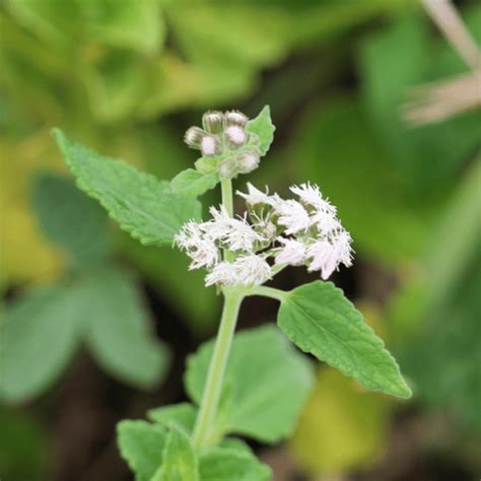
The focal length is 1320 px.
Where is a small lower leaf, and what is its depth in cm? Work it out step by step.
Position in the image: (339, 337)
Edge pixels: (288, 293), (409, 396)
Span in pixels = sqrt((409 - 288)^2 + (396 - 293)^2) = 159 px
True span: about 2.2 cm
Depth = focal length * true span / span in pixels = 1320 * 2.2 / 159 = 18.3 cm
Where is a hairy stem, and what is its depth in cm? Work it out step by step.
Position in the image: (220, 345)
Edge pixels: (204, 444), (230, 181)
Span in pixels = sqrt((230 - 204)^2 + (444 - 181)^2) = 264 px
True span: about 4.0 cm
Depth = focal length * true span / span in pixels = 1320 * 4.0 / 264 = 20.0 cm
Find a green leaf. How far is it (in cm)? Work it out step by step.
Position in the image: (129, 194)
Edge pixels: (54, 135), (180, 227)
Span in pixels = sqrt((180 - 54)^2 + (227 - 135)^2) = 156 px
True span: about 2.3 cm
Depth = focal length * true span / span in pixels = 1320 * 2.3 / 156 = 19.5 cm
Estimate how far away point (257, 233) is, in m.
0.180
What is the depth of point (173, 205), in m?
0.200
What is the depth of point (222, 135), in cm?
18.7
